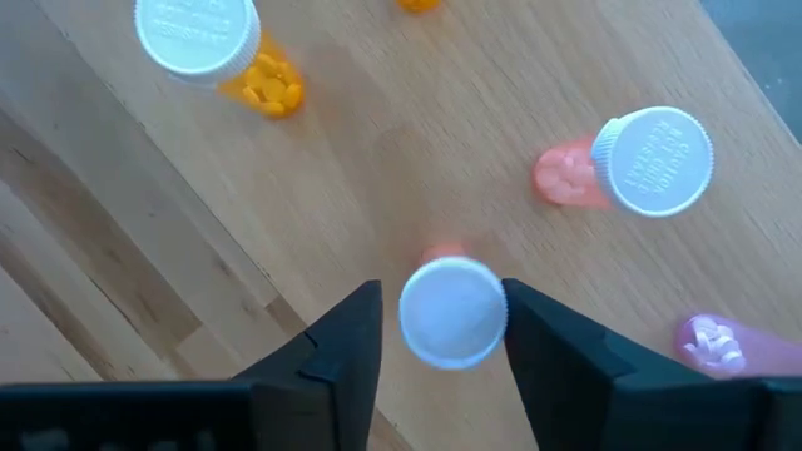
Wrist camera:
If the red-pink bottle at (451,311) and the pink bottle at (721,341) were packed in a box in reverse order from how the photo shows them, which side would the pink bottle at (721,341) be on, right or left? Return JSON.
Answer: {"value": "left"}
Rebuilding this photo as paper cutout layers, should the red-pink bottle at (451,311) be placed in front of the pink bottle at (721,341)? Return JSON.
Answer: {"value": "yes"}
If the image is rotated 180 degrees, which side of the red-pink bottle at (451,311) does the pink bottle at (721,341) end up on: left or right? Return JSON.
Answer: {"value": "left"}
